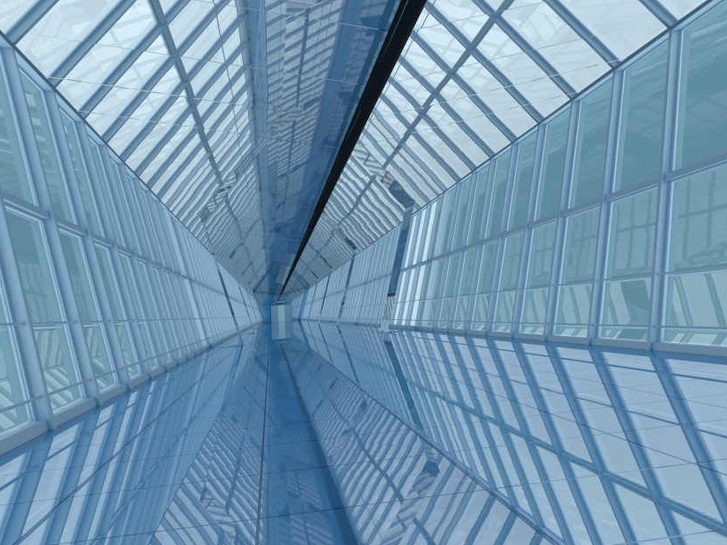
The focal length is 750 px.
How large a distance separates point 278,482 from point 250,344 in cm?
2259

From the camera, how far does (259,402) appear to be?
8.33m

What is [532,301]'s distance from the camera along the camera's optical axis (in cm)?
3135

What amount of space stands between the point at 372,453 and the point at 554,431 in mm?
1146

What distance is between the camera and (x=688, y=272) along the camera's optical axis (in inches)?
1405

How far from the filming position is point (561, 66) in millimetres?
11261

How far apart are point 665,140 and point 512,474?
7959mm

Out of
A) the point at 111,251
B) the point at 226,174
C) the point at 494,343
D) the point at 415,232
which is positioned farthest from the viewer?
the point at 415,232

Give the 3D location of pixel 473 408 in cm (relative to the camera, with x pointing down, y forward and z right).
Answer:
(102, 644, 87)

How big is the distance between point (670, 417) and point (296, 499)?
2604 millimetres

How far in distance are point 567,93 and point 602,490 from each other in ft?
37.5

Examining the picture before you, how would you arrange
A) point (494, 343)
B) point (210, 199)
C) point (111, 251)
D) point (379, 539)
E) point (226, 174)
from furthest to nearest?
point (210, 199)
point (226, 174)
point (494, 343)
point (111, 251)
point (379, 539)

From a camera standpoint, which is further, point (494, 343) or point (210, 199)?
point (210, 199)

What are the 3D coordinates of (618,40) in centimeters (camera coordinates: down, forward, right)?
(-333, 1055, 380)

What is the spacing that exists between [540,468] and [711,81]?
42.5m

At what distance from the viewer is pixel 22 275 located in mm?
23064

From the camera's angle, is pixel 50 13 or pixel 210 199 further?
pixel 210 199

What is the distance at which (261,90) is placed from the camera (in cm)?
1029

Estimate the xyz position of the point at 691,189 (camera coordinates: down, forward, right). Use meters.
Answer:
(-3.99, 37.24, 16.36)

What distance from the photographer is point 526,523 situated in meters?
3.19

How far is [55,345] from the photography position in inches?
826

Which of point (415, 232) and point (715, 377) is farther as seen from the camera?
point (415, 232)

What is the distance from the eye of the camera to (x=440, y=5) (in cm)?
694
